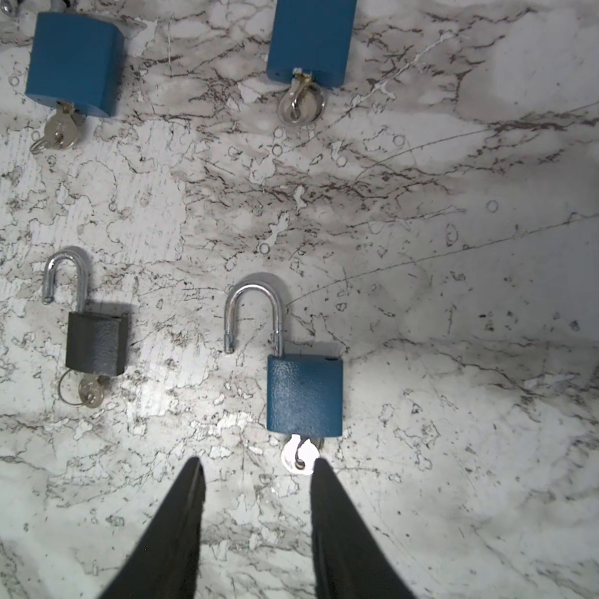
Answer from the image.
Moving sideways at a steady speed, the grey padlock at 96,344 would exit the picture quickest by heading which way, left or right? left
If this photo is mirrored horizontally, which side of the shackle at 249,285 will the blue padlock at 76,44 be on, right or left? right
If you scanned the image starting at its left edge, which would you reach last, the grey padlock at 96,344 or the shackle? the shackle
